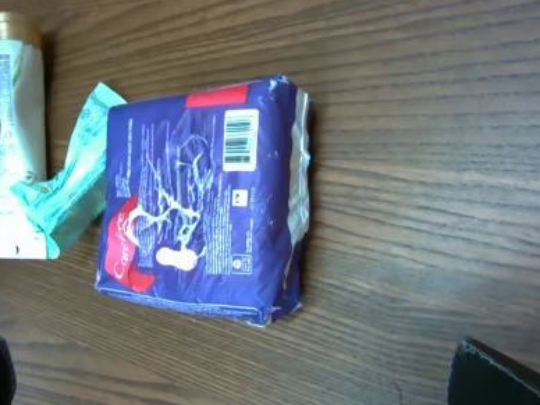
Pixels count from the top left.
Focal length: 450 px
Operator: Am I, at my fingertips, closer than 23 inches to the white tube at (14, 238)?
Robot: Yes.
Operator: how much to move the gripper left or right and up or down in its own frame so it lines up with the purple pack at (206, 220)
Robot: Left 0.5 inches, down 1.6 inches.
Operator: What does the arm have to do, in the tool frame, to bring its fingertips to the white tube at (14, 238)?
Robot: Left 6.8 inches, down 4.3 inches, forward 9.4 inches.
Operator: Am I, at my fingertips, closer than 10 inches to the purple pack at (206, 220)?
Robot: Yes.
